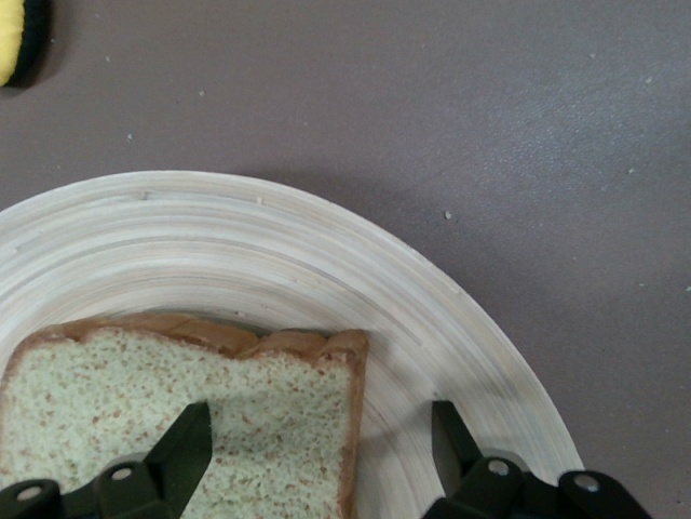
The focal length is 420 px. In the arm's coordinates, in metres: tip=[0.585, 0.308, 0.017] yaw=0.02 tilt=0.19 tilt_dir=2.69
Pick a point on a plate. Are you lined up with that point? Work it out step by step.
Plate: at (245, 251)
Where the gripper would land: (320, 413)
Offset right in the picture ≈ -0.022 m
Offset up in the picture ≈ 0.064 m
Picture right, in the arm's axes = (cos(yaw), sin(yaw)) = (cos(0.02), sin(0.02)) = (1.000, 0.020)
Picture up, in the arm's axes = (-sin(yaw), cos(yaw)) = (-0.020, 1.000)
Move = offset right × picture right + offset up × picture up = -0.022 × (1.000, 0.020) + 0.064 × (-0.020, 1.000) = (-0.023, 0.064) m
Target = tip + move = (0.585, 0.308) + (-0.023, 0.064) = (0.562, 0.372) m
Distance to move = √((-0.023)² + 0.064²) = 0.068 m
Lined up (within 0.02 m)? 0.068 ≥ 0.02, so no
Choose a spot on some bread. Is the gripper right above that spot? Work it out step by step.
Bread: at (92, 389)
Where the gripper would land: (320, 413)
Offset right in the picture ≈ -0.079 m
Offset up in the picture ≈ 0.016 m
Picture right, in the arm's axes = (cos(yaw), sin(yaw)) = (cos(0.02), sin(0.02)) = (1.000, 0.020)
Picture up, in the arm's axes = (-sin(yaw), cos(yaw)) = (-0.020, 1.000)
Move = offset right × picture right + offset up × picture up = -0.079 × (1.000, 0.020) + 0.016 × (-0.020, 1.000) = (-0.079, 0.014) m
Target = tip + move = (0.585, 0.308) + (-0.079, 0.014) = (0.506, 0.322) m
Distance to move = √((-0.079)² + 0.014²) = 0.080 m
Lined up (within 0.02 m)? 0.080 ≥ 0.02, so no
